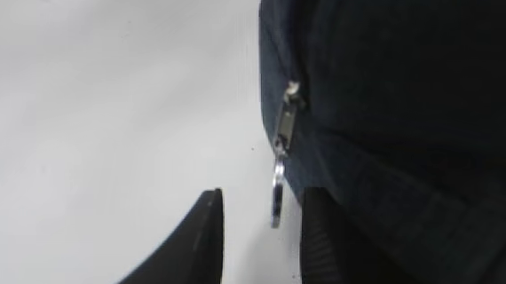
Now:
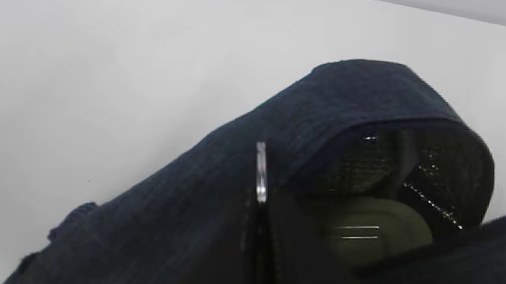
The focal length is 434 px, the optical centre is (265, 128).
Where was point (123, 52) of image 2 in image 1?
out of view
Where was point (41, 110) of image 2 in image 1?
out of view
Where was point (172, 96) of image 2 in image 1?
out of view
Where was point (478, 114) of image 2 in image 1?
out of view
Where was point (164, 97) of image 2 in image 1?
out of view
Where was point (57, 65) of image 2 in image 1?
out of view
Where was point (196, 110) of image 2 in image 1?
out of view
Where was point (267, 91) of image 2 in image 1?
out of view
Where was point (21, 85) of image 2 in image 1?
out of view
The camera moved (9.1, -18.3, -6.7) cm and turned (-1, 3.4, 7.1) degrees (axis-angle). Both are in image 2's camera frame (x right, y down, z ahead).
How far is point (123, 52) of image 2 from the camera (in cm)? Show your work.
Match in image 1: out of view, so can't triangulate
Estimated depth ≈ 51.1 cm
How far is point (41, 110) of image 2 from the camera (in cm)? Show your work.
Match in image 1: out of view, so can't triangulate
Estimated depth ≈ 46.8 cm
